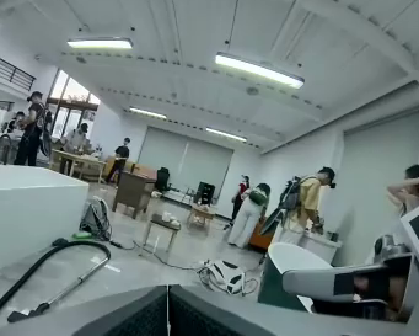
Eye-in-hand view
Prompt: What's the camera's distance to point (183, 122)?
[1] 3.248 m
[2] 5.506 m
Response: 2

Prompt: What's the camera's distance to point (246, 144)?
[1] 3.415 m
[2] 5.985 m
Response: 2

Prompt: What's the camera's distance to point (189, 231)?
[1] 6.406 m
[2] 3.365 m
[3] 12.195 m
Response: 2

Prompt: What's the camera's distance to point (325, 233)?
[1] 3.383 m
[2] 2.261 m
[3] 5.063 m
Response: 2

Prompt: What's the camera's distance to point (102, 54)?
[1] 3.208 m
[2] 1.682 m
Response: 1

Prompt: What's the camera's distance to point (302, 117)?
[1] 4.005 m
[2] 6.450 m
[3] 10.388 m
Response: 1

